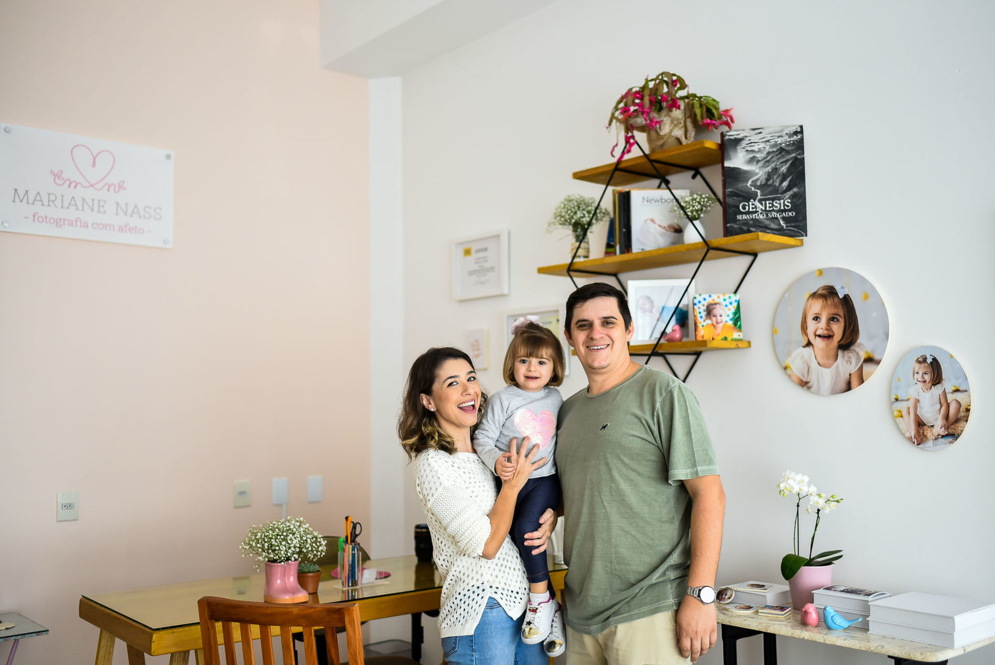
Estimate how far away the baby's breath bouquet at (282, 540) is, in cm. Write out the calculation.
Opposite edges: (240, 549), (322, 536)
True size ~ 23.8 cm
Size in pixels = sqrt((322 - 240)**2 + (549 - 536)**2) = 83 px
Focal length ~ 840 px
Distance = focal length * true size / size in pixels = 840 * 23.8 / 83 = 240.9 cm
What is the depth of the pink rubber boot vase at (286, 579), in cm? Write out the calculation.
Opposite edges: (264, 593), (308, 593)
True size ~ 12.4 cm
Size in pixels = 308 - 264 = 44 px
Distance = focal length * true size / size in pixels = 840 * 12.4 / 44 = 236.7 cm
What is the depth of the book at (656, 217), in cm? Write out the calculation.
Opposite edges: (655, 189), (655, 248)
True size ~ 19.9 cm
Size in pixels = 248 - 189 = 59 px
Distance = focal length * true size / size in pixels = 840 * 19.9 / 59 = 283.3 cm
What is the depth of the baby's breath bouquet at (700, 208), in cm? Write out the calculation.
Opposite edges: (680, 203), (716, 203)
True size ~ 11.5 cm
Size in pixels = 716 - 680 = 36 px
Distance = focal length * true size / size in pixels = 840 * 11.5 / 36 = 268.3 cm
